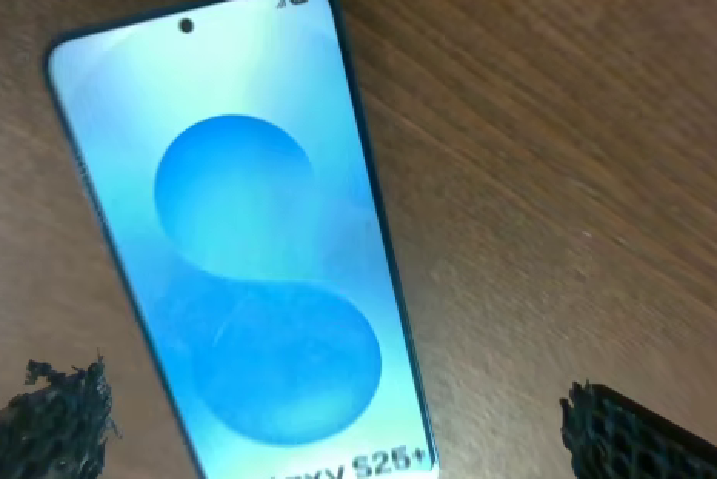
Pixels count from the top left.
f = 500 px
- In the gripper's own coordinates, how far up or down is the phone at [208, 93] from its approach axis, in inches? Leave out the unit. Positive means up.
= 1.8
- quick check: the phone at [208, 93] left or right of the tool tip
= left
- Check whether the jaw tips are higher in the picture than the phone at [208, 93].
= no
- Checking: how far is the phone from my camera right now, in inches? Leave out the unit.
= 5.3
